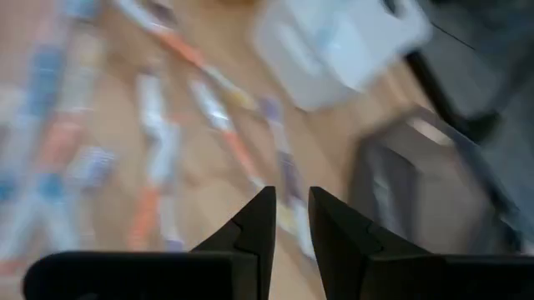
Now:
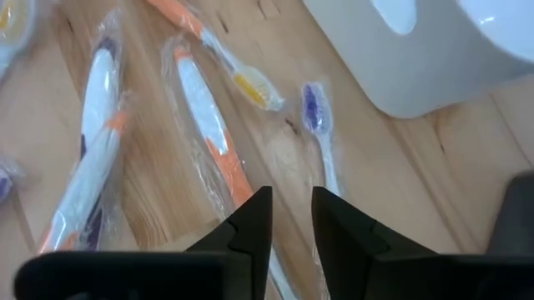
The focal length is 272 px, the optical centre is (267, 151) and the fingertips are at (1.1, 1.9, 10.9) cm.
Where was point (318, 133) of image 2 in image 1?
[274, 121]
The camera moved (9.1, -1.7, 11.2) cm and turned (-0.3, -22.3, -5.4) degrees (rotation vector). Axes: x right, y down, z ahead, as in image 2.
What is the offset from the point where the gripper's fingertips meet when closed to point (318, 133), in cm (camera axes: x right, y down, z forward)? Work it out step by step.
In image 1: (274, 121)
Lens distortion: small
With the camera's turn undone = (274, 121) rotated by (0.3, 22.3, 5.4) degrees = (390, 123)
Disparity in x = 390 - 318 = 72 px
Pixels from centre = 390 - 267 = 123 px
Depth = (focal length · move right - pixels from centre · move ahead) / disparity = (272 · 9.1 - 123 · 11.2) / 72 = (2475.2 - 1377.6) / 72 = 1097.6 / 72 = 15.2 cm
Right of the camera = (x - centre x) · depth / focal length = (318 - 267) · 15.2 / 272 = 2.8 cm
Down from the camera = (y - centre y) · depth / focal length = (133 - 151) · 15.2 / 272 = -1.0 cm
Offset = (right, down, depth) - fingertips = (2.8, -1.0, 15.2) - (1.1, 1.9, 10.9) = (1.7, -2.9, 4.3) cm
Would closing now pinch that exact spot? no
